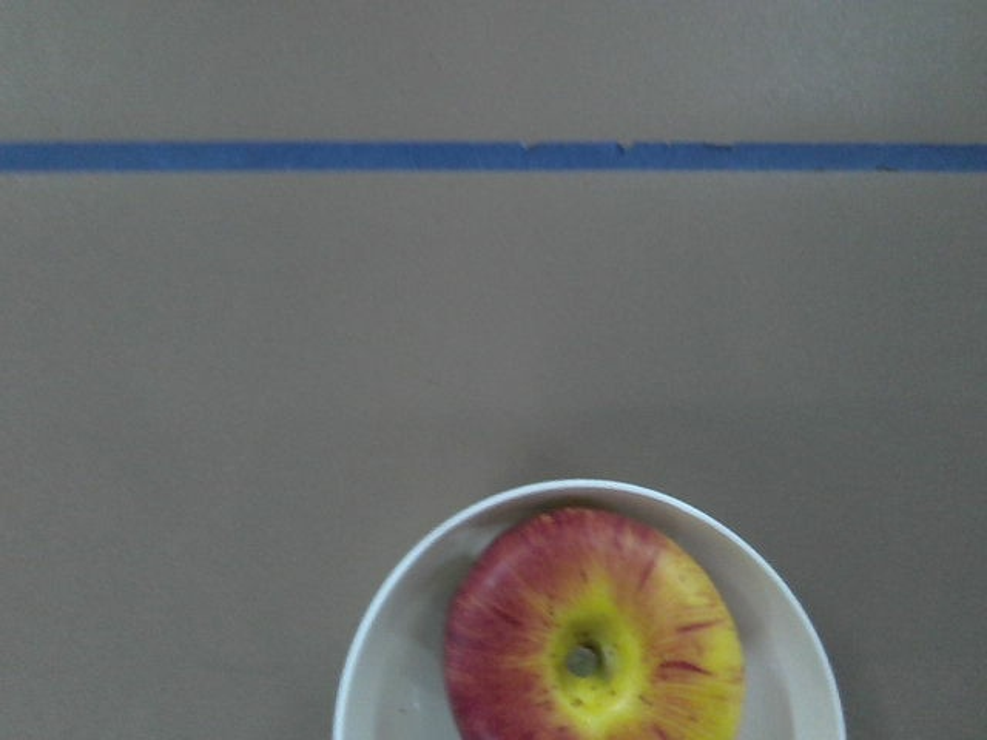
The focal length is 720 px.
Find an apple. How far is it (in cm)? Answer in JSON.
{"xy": [591, 631], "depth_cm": 17.5}
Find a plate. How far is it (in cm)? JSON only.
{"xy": [392, 689], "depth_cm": 18.4}
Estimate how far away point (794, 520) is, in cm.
22.2
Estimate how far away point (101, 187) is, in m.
0.23
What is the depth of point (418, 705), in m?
0.19
